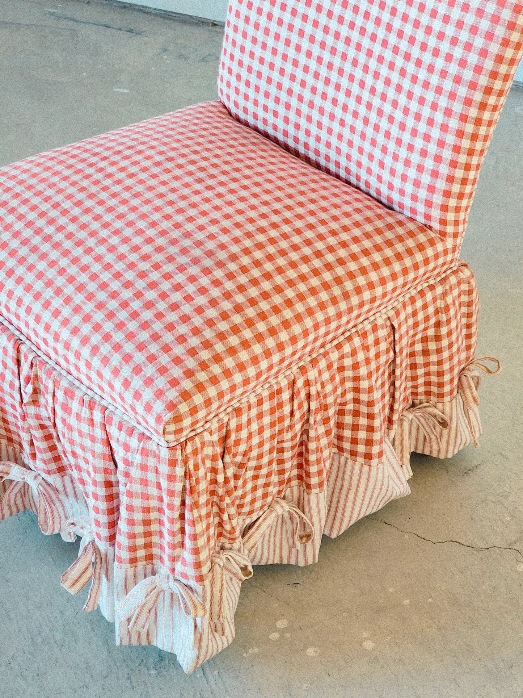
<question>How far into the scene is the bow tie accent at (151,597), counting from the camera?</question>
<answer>153 cm</answer>
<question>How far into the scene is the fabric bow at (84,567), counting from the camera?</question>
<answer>157 cm</answer>
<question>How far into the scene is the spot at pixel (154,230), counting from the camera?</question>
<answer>153 cm</answer>
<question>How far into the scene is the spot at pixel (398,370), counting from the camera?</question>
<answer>166 cm</answer>
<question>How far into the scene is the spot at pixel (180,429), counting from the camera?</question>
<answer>141 cm</answer>
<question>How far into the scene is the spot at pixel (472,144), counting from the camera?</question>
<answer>155 cm</answer>
